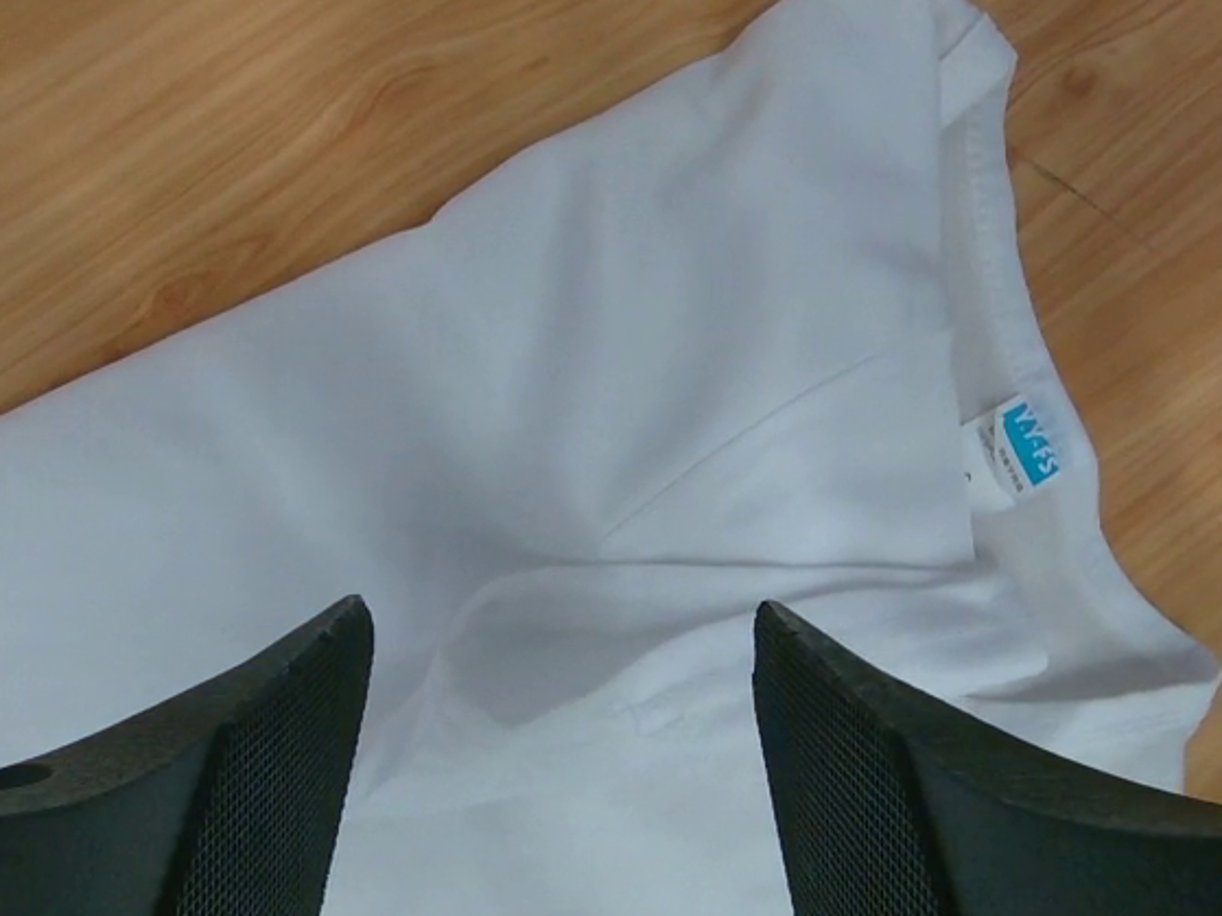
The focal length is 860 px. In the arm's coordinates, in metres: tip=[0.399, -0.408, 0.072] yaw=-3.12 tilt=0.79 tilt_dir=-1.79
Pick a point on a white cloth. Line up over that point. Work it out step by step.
White cloth: pixel (654, 390)
Where the gripper would land: (512, 579)
Error right in the image ~ 0.034 m
Error up in the image ~ 0.043 m
Image right, in the arm's axes = (cos(yaw), sin(yaw)) = (cos(-3.12), sin(-3.12)) = (-1.000, -0.022)
Image up, in the arm's axes = (-sin(yaw), cos(yaw)) = (0.022, -1.000)
Move = error right * image right + error up * image up = 0.034 * (-1.000, -0.022) + 0.043 * (0.022, -1.000) = (-0.033, -0.044) m
Target = tip + move = (0.399, -0.408) + (-0.033, -0.044) = (0.366, -0.452) m
Length of the move = sqrt((-0.033)**2 + (-0.044)**2) = 0.055 m
Already lined up (within 0.02 m)? 0.055 >= 0.02, so no
